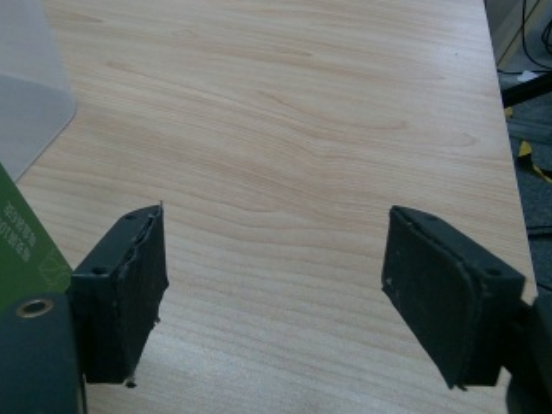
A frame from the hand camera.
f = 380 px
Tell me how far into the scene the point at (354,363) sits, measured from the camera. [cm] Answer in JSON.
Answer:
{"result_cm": 15.5}
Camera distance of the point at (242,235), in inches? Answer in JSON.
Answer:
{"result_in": 7.4}
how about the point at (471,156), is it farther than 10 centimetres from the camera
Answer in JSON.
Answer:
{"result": true}
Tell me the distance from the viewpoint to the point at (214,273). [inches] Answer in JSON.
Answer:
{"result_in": 6.8}
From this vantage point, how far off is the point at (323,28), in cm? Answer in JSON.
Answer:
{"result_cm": 31.5}
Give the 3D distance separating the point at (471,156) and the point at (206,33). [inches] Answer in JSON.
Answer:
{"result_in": 8.5}
